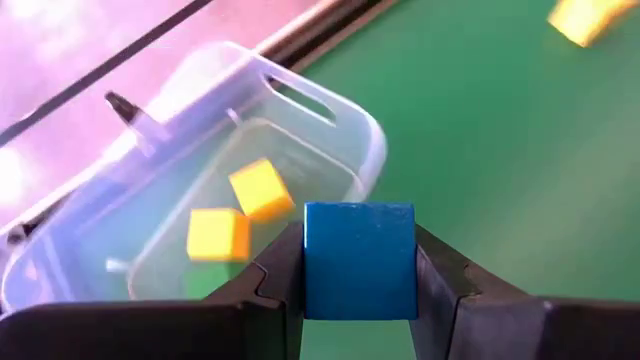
Find the distance between the blue cube at (361, 280) and the camera. (in centimeters) No need to be exact. -> ~8cm
Find the distance between the small yellow cube at (263, 195) and the camera. (in centimeters) No need to be exact. -> ~21cm
How wide is the blue cube at (361, 280), for grasping purposes? (in centimeters) No need to be exact. -> ~3cm
the small yellow cube at (263, 195) how wide
(in centimeters) No need to be exact. -> ~3cm
